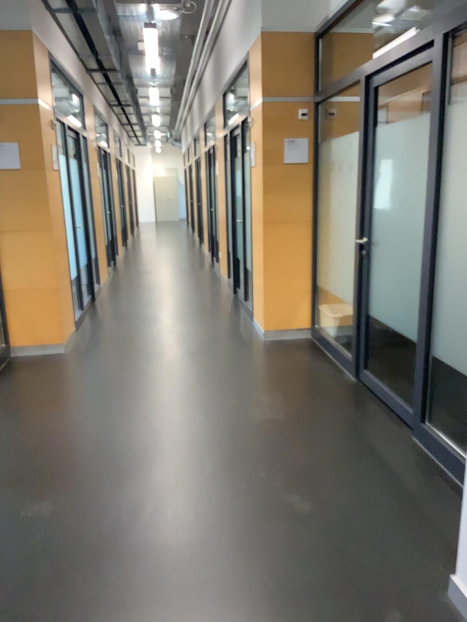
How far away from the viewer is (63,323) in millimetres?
4652

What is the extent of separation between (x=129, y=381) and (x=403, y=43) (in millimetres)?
2809

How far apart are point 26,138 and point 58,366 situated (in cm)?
190

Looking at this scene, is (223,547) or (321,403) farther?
(321,403)

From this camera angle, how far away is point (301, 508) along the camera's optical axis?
2.33m

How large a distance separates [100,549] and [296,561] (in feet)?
2.55

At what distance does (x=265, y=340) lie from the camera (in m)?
4.86

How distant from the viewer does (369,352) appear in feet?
13.5

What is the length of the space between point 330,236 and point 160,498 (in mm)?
2960

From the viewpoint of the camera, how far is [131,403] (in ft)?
11.5

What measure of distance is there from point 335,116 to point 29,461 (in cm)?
332

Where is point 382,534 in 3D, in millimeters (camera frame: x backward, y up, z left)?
(-2139, -921, -601)

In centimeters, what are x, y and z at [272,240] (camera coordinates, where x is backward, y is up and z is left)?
(-468, 61, -34)

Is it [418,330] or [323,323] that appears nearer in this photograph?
[418,330]

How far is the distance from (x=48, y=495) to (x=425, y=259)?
2.17 m

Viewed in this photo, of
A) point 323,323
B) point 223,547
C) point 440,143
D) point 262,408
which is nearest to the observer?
point 223,547

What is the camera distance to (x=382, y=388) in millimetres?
3447

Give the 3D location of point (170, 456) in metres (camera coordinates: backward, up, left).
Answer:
(-2.79, -0.79, 0.34)

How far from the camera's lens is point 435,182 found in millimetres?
2537

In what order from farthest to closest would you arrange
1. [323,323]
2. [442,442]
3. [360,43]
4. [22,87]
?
[323,323]
[22,87]
[360,43]
[442,442]

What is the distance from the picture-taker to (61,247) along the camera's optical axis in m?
4.63

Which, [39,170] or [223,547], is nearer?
[223,547]

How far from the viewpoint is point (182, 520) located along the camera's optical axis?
2.26m
